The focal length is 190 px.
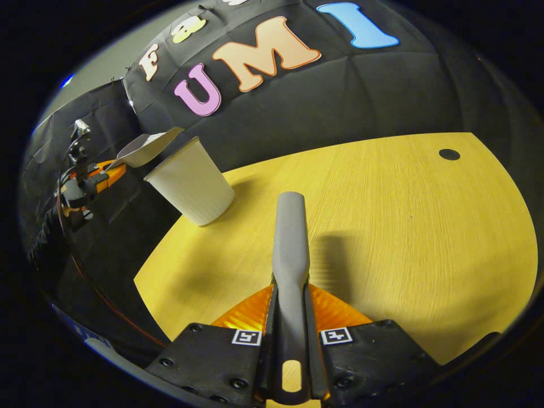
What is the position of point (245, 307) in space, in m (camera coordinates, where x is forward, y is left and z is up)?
(0.100, 0.019, -0.076)

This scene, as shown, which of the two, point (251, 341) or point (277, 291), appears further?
point (277, 291)

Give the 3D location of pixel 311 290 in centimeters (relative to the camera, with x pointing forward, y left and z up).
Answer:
(12.1, -2.9, -7.4)

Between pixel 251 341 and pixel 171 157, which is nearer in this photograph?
pixel 251 341

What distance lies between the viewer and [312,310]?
92 millimetres

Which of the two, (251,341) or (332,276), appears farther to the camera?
(332,276)

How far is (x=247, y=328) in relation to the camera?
0.077 m

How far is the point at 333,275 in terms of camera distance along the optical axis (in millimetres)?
228

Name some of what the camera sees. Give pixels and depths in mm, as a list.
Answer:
- grey broom (290, 250): 144 mm

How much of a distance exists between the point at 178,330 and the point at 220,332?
34.0 centimetres

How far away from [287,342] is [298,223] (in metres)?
0.117

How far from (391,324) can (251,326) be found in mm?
74

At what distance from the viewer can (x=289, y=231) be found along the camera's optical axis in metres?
0.161

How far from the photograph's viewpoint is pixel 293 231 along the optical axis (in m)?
0.160

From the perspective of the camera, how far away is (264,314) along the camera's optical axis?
92 millimetres

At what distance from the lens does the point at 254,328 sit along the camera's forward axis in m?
0.077

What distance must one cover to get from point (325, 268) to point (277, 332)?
0.177 m

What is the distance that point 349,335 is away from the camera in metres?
0.058
